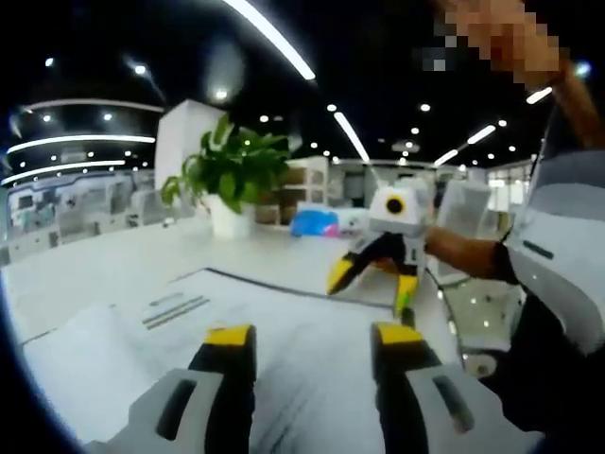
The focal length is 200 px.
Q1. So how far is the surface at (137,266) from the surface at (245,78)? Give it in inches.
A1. 131.5 inches

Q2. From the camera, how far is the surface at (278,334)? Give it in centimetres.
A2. 17.0 centimetres

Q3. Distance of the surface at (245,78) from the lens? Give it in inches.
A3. 94.0 inches

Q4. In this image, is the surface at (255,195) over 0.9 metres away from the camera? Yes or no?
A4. no

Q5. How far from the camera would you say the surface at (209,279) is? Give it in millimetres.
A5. 279 millimetres

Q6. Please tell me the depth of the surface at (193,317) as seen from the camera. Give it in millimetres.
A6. 179 millimetres

